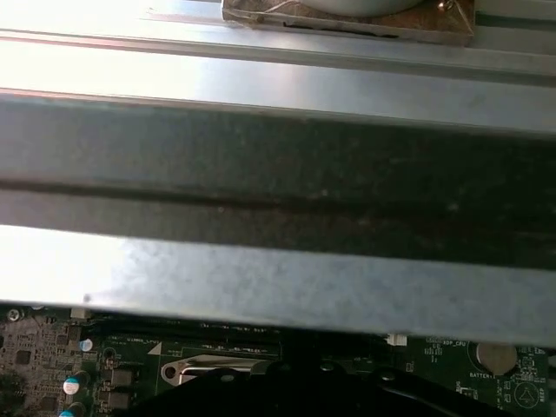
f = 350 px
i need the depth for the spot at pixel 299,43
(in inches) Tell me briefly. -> I'd estimate 8.7 in.
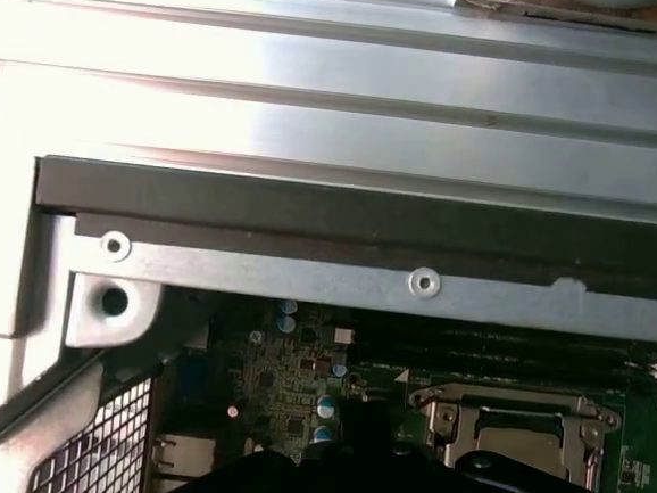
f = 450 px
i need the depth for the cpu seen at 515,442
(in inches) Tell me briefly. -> I'd estimate 8.2 in.
